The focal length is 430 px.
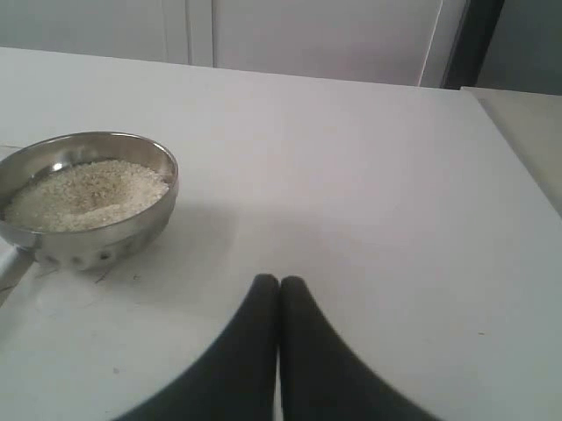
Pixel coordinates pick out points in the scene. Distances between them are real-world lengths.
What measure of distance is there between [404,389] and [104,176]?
306mm

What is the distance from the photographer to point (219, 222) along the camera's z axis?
1.404 ft

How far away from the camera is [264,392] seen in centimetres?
6.6

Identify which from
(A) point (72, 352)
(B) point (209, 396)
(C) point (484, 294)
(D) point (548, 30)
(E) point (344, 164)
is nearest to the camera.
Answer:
(B) point (209, 396)

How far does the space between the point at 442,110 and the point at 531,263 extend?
33.7 cm

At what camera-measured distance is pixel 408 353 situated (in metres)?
0.32

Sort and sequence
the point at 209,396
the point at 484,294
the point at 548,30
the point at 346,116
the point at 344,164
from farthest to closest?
the point at 548,30
the point at 346,116
the point at 344,164
the point at 484,294
the point at 209,396

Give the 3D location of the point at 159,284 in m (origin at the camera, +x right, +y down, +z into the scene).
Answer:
(-0.099, 0.077, 0.358)

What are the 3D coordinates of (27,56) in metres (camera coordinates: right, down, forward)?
(-0.448, -0.239, 0.776)

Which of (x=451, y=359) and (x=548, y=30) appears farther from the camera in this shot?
(x=548, y=30)

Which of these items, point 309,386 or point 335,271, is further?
point 335,271

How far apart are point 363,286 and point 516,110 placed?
1.619ft

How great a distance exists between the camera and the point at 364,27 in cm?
93.1

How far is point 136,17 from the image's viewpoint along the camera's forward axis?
36.63 inches

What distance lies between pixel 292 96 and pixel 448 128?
0.24 metres

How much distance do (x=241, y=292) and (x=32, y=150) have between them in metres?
0.22

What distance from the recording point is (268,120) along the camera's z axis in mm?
621

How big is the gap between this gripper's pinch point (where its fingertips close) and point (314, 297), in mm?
241

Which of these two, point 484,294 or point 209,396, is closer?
point 209,396

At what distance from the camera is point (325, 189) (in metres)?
0.48

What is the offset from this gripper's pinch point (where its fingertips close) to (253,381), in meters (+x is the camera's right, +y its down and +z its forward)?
(-0.003, -0.003, -0.054)

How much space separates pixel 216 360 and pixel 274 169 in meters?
0.44

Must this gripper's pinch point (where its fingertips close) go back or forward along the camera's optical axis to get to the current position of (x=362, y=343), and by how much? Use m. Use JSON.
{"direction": "forward", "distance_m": 0.201}

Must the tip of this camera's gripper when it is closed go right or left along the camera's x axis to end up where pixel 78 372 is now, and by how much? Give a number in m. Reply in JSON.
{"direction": "left", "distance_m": 0.133}

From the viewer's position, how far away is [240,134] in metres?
0.58

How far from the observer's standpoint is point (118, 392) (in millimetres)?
280

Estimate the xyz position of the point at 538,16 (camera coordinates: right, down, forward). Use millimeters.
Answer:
(522, -353, 879)
